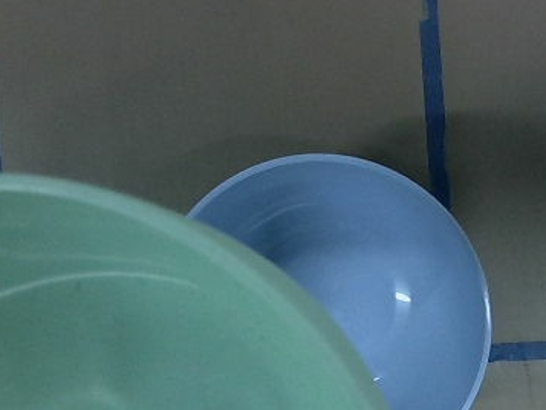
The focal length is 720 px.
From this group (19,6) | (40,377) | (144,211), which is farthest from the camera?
(19,6)

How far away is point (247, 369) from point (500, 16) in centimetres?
21.8

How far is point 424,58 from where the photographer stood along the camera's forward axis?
331mm

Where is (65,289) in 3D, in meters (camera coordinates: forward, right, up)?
(0.186, -0.052, -0.022)

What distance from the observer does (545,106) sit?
323 millimetres

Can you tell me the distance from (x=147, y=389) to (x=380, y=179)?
16.1 centimetres

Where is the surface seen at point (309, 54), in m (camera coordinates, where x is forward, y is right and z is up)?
(0.339, 0.018, 0.070)

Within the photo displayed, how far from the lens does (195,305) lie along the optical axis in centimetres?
18.4

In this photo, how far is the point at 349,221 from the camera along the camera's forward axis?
33.4cm

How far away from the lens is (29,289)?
0.185 metres

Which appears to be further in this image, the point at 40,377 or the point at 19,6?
the point at 19,6

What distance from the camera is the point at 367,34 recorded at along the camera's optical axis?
1.095ft

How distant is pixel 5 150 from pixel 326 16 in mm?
169

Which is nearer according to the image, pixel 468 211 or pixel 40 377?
pixel 40 377

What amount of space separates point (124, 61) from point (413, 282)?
0.563ft

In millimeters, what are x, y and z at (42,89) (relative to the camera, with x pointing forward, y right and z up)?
(362, -109, 55)

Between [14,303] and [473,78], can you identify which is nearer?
[14,303]

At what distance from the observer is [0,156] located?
37.0 cm

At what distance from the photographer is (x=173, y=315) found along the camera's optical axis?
18.6cm

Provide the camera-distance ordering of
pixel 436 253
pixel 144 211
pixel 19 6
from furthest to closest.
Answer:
pixel 19 6 → pixel 436 253 → pixel 144 211

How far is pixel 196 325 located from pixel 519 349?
0.674 ft

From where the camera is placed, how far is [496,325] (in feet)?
1.094

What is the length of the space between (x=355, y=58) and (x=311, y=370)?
194mm
